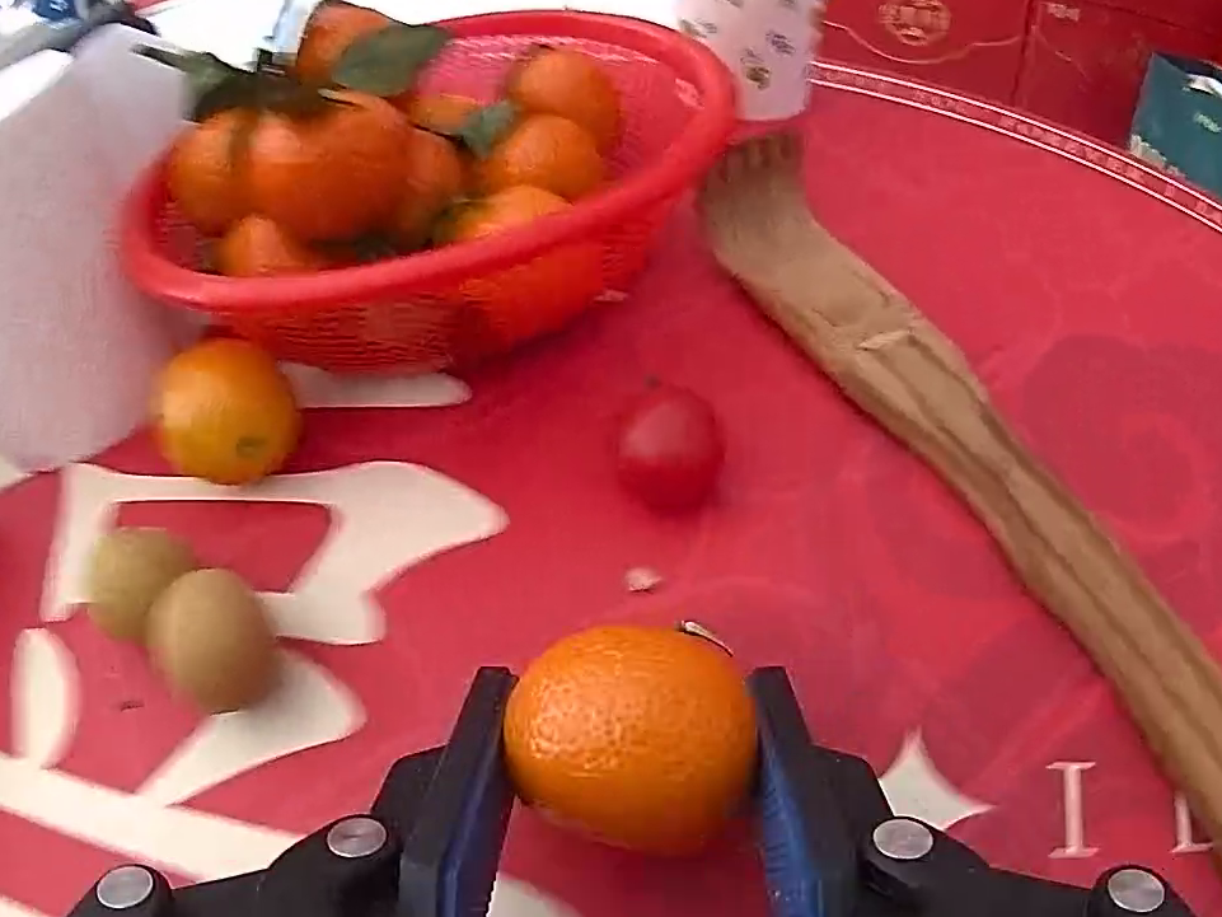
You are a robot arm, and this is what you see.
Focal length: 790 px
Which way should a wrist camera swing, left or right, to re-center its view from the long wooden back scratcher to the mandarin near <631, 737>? left
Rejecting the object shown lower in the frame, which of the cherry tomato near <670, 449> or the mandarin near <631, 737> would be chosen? the cherry tomato
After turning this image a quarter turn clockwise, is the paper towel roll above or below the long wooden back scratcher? above
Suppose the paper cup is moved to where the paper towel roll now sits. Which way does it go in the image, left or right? left
